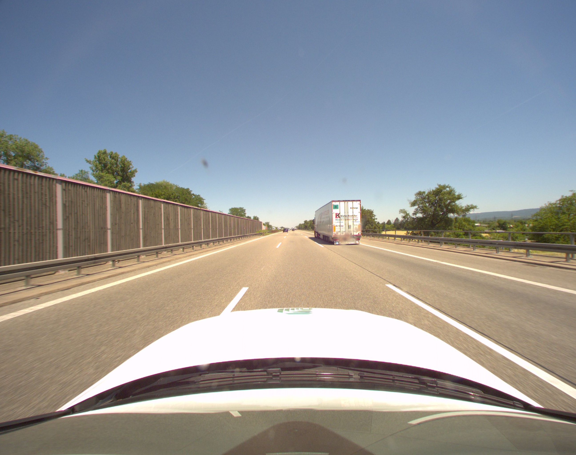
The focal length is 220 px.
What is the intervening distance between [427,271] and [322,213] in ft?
59.8

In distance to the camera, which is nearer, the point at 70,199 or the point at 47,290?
the point at 47,290

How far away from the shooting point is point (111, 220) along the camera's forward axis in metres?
9.74

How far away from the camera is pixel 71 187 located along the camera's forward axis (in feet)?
26.2

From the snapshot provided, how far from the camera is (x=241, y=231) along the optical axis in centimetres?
3458

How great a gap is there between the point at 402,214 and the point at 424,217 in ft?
18.5

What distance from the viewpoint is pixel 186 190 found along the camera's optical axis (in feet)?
192

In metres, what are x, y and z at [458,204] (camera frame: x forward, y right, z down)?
(49.60, 38.24, -4.85)

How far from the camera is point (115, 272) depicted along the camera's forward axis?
25.0ft

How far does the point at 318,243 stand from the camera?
21.0m

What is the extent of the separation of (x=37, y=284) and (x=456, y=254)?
16440 millimetres

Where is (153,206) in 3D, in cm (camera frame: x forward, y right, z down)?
(1268, -818, -115)

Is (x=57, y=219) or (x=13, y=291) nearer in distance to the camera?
(x=13, y=291)

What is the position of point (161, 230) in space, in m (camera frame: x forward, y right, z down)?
(13.45, -8.17, 0.24)

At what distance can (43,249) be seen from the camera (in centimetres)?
704

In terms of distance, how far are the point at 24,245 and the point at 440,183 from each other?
6689 centimetres

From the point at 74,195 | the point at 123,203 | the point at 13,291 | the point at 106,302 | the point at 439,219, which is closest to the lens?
the point at 106,302

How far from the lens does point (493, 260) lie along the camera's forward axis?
364 inches

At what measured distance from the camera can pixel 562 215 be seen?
5866 cm

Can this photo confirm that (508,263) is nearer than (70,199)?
No

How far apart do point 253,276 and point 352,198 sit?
13325 mm

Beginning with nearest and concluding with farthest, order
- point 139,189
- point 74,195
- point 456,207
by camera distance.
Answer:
point 74,195
point 456,207
point 139,189

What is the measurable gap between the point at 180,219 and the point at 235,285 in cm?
1209
